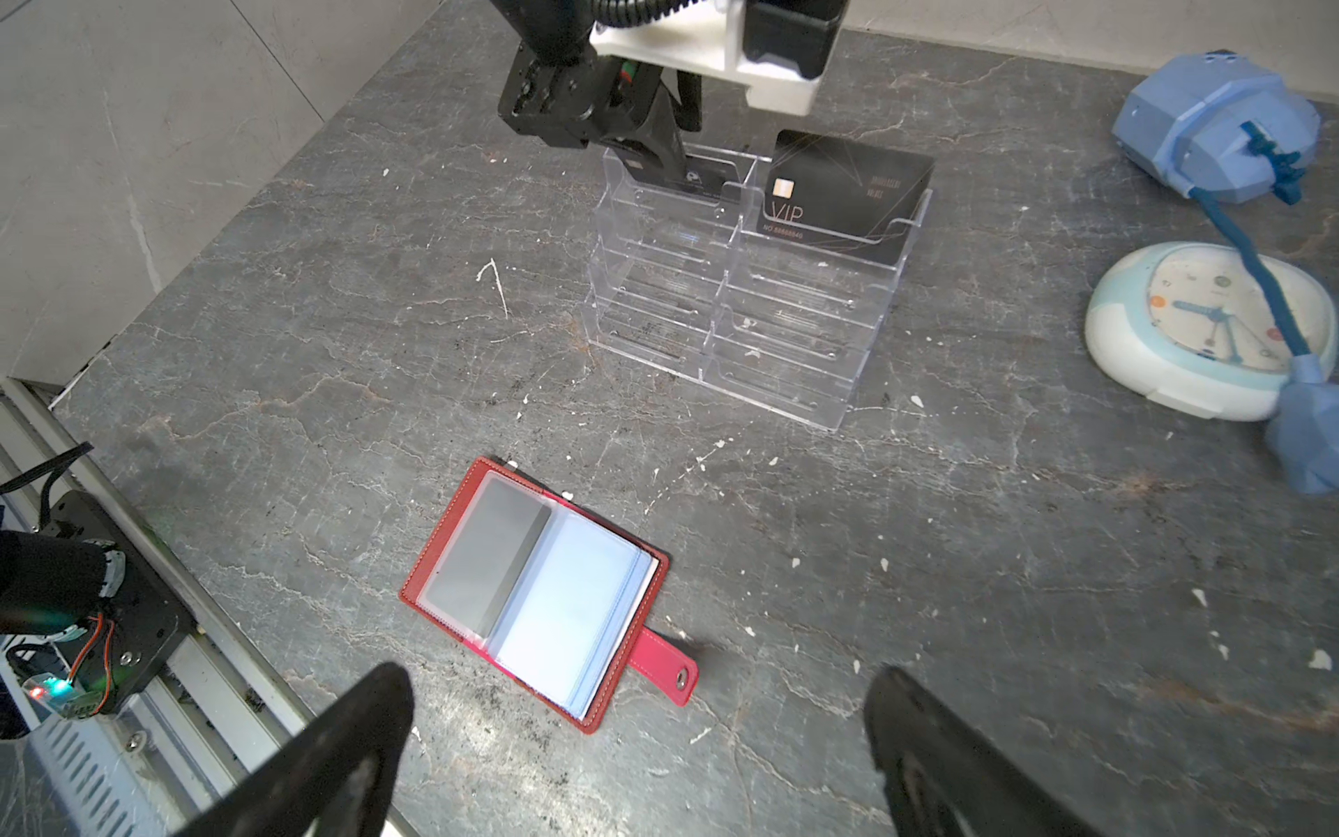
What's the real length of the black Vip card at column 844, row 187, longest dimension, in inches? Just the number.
3

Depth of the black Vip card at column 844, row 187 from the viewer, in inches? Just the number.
11

